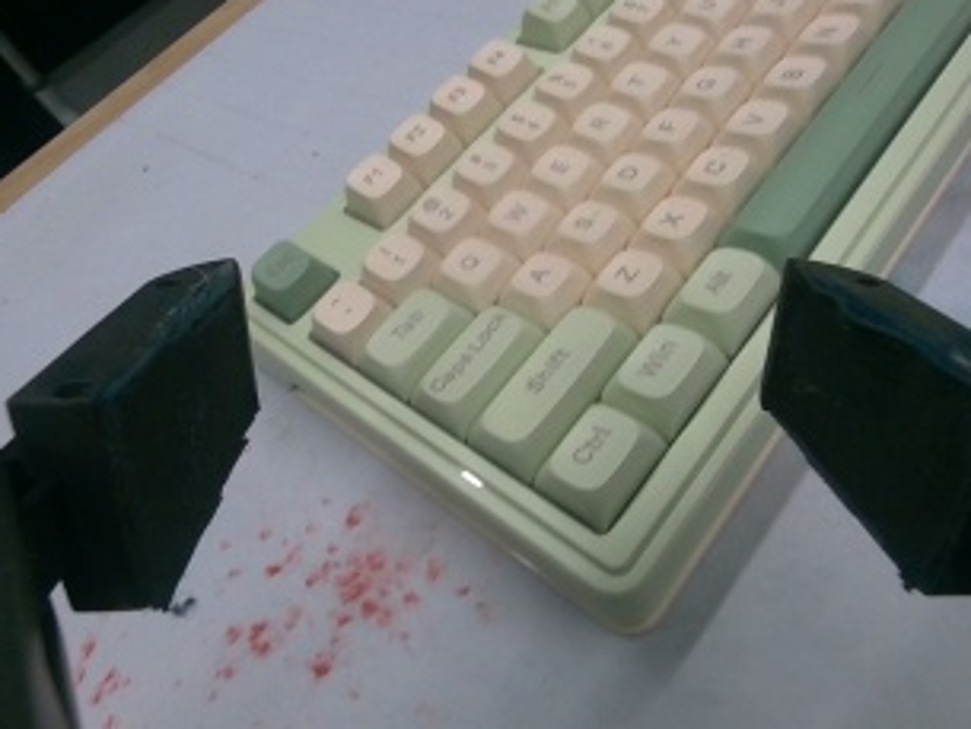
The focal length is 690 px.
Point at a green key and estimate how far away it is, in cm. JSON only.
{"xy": [294, 278], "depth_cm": 18.6}
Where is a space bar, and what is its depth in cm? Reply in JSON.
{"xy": [791, 211], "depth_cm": 15.5}
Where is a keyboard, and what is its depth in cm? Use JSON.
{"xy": [714, 122], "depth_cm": 18.3}
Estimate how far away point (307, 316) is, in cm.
18.8
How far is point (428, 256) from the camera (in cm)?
18.0
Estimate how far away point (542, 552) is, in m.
0.135
